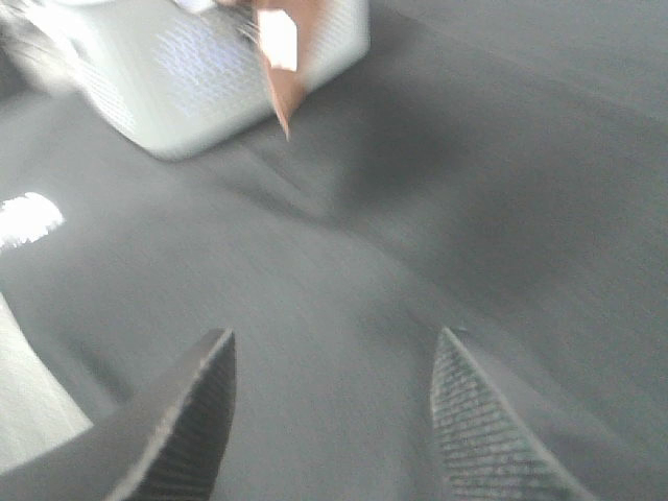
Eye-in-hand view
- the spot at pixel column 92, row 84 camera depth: 20 in
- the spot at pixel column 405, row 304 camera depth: 16 in
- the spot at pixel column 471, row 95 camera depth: 21 in
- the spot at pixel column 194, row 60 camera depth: 19 in
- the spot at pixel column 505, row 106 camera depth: 20 in
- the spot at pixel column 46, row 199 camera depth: 20 in
